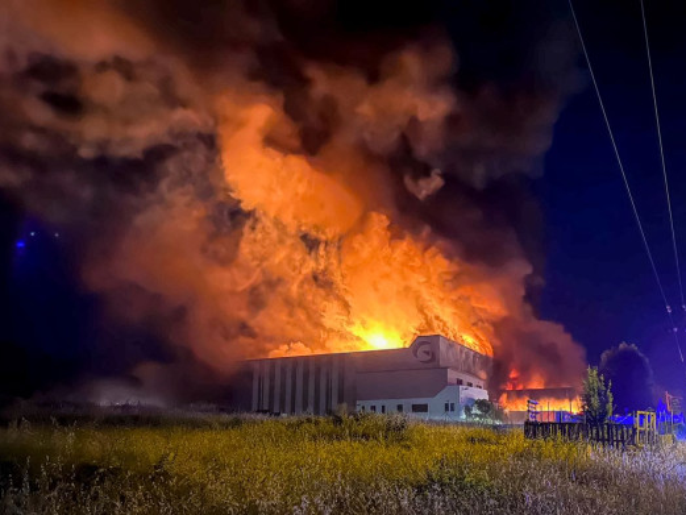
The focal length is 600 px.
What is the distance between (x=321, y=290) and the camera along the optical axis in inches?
2731

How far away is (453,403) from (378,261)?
697 inches

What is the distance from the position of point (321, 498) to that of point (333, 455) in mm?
5470

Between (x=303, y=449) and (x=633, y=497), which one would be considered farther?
(x=303, y=449)

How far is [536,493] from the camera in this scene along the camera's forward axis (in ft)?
32.0

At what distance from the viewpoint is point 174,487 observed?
398 inches

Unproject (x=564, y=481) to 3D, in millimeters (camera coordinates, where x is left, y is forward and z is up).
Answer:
(-4189, 11212, -4245)

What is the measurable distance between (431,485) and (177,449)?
6501mm

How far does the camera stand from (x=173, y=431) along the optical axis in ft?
69.3

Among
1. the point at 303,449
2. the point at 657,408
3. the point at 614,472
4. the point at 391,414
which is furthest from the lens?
the point at 657,408

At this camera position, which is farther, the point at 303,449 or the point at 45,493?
the point at 303,449

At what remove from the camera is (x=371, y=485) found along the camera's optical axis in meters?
9.82

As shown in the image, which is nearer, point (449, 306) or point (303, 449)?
point (303, 449)

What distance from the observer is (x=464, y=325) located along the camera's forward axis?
242 ft

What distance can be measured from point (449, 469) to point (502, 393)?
71.7 meters

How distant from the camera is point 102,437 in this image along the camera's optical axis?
1551 centimetres

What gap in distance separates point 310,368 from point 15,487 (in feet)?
199

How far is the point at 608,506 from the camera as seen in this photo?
894cm

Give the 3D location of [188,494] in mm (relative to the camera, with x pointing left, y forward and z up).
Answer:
(2521, 9904, -3891)

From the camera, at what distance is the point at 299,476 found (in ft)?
36.8

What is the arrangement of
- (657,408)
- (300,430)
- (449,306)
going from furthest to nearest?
(449,306) > (657,408) > (300,430)

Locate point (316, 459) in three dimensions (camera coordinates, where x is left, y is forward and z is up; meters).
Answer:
(0.59, 13.62, -4.58)

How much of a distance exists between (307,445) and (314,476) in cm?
577
